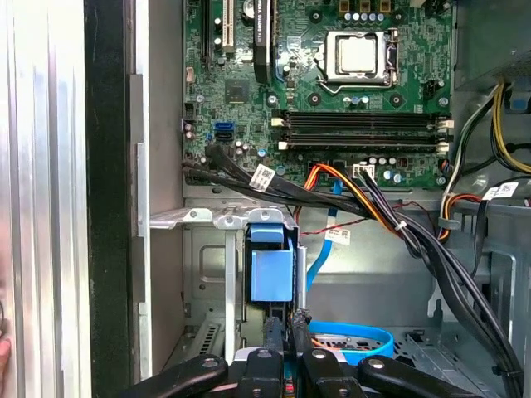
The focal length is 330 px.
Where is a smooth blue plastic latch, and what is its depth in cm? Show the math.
Pixel: (271, 265)
Edges: (272, 249), (272, 301)
Apparent size = 301 - 249 = 52 px
Real size: about 2.6 cm
Depth = focal length * real size / apparent size = 330 * 2.6 / 52 = 16.5 cm
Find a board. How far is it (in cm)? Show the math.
Pixel: (425, 37)
Edges: (186, 92), (450, 92)
Apparent size = 450 - 186 = 264 px
Real size: about 24.1 cm
Depth = focal length * real size / apparent size = 330 * 24.1 / 264 = 30.1 cm
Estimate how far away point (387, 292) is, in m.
0.33
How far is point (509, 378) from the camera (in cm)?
19.4
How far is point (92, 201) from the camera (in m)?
0.15
